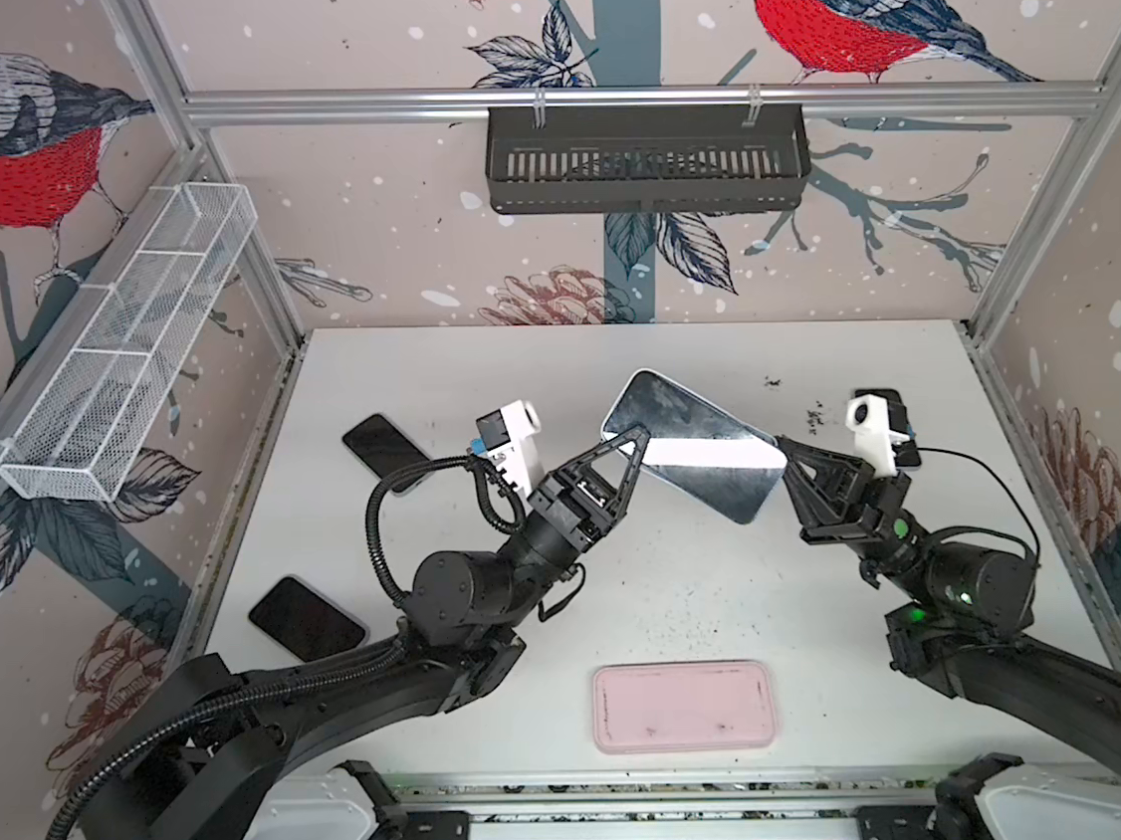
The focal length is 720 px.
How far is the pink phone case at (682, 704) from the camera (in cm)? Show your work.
Edge pixels: (592, 708), (773, 701)
Real span: about 20.5 cm
Span in the image = sqrt((773 - 592)^2 + (708 - 701)^2) = 181 px
Distance = focal length * real span / span in the image = 720 * 20.5 / 181 = 81.5 cm
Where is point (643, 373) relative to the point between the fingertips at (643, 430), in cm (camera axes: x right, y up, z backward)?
0.0, 4.8, 0.1
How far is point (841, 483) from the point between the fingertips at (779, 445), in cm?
6.4
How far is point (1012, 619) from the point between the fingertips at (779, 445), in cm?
22.4
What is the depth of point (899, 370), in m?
1.204
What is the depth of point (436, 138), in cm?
103.8
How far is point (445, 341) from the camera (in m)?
1.275
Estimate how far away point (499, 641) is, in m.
0.610
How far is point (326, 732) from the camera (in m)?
0.491
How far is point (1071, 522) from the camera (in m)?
1.056
